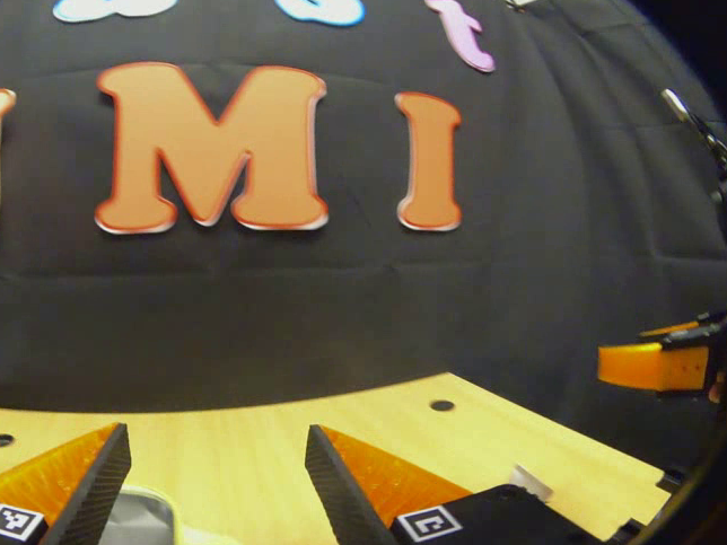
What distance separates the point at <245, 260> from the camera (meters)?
Looks like 0.569 meters.
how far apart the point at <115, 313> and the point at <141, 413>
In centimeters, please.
Estimated: 26.2 centimeters.
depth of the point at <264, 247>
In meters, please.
Looks like 0.579 meters.
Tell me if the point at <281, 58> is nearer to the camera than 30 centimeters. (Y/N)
N.
